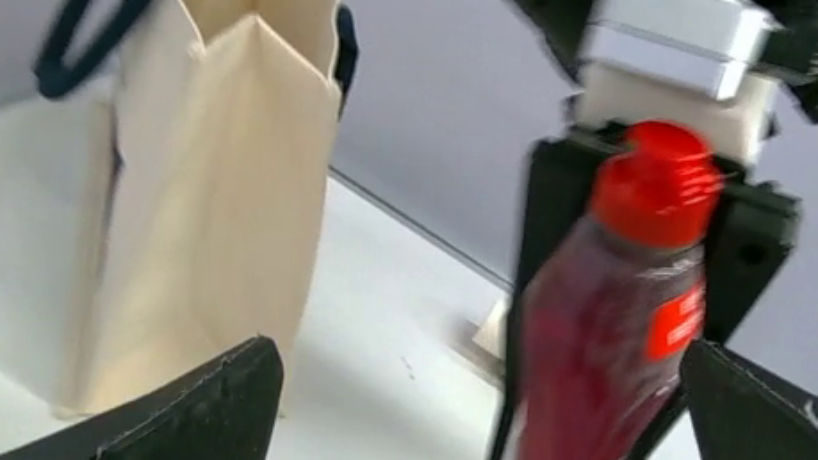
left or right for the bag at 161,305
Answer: left
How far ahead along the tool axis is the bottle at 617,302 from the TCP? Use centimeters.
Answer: 3.7
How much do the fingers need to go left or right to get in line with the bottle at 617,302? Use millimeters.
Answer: right 36
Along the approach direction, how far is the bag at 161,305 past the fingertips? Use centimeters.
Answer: 17.0
